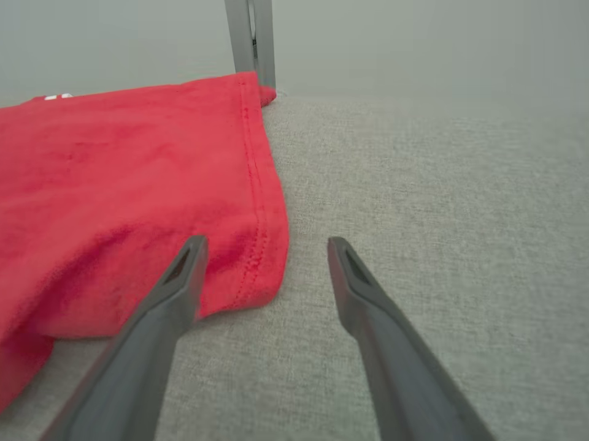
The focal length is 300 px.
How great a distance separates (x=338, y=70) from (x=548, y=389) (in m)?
0.539

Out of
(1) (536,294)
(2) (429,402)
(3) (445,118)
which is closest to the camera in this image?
(2) (429,402)

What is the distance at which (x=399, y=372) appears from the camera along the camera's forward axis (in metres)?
0.066

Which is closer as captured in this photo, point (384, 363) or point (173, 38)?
point (384, 363)

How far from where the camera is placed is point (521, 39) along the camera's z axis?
0.479 meters

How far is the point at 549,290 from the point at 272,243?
0.408 feet

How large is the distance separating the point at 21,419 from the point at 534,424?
188mm

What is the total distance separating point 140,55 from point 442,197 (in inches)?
24.31

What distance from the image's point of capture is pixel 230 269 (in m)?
0.130

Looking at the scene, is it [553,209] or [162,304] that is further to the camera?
[553,209]

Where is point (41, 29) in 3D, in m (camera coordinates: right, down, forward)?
(-0.504, -0.387, 0.528)

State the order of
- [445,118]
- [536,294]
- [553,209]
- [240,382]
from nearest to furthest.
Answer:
[240,382] → [536,294] → [553,209] → [445,118]

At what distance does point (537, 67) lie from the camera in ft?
1.647

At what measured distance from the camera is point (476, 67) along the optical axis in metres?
0.513

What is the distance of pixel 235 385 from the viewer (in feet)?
0.372

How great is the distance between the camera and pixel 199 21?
1.654 feet

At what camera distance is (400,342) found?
7.1 centimetres

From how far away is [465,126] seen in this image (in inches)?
9.64

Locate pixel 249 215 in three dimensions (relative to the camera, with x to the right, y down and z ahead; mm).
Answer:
(-21, -2, 142)

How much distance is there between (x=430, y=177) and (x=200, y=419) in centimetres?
17.9

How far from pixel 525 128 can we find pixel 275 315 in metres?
0.239

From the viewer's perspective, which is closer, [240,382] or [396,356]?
[396,356]

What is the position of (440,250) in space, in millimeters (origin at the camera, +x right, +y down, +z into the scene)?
(71, 15, 158)
